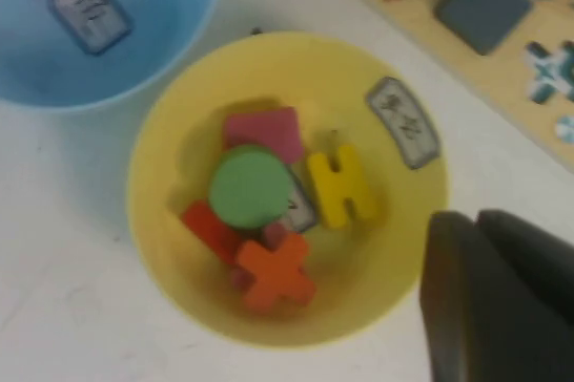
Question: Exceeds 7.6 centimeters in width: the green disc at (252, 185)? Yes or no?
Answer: no

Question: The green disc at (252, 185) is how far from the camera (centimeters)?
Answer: That's 25.5 centimeters.

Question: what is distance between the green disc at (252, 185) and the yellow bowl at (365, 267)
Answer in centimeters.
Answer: Roughly 5.6 centimeters.

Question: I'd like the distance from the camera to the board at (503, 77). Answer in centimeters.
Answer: Maybe 29.2 centimeters.

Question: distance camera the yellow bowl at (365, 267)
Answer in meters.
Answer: Roughly 0.257 meters.

